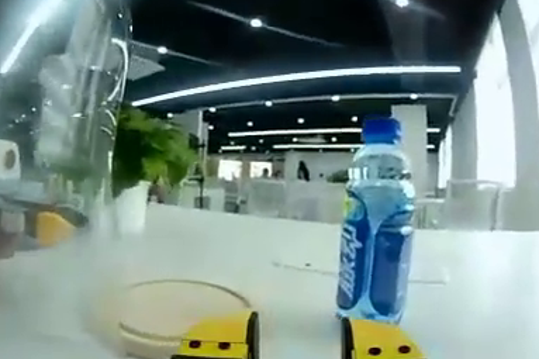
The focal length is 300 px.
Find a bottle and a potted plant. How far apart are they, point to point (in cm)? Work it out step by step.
Bottle: pixel (376, 235), depth ≈ 24.7 cm
Potted plant: pixel (154, 154), depth ≈ 59.7 cm
Offset across the image ≈ 39.8 cm
Depth offset = 59.7 - 24.7 = 35.0 cm
Straight-line distance = √(offset across the image² + depth offset²) = √(39.8² + 35.0²) = 53.0 cm
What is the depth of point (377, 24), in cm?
310.9
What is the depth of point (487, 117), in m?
3.19
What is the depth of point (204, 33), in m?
3.31
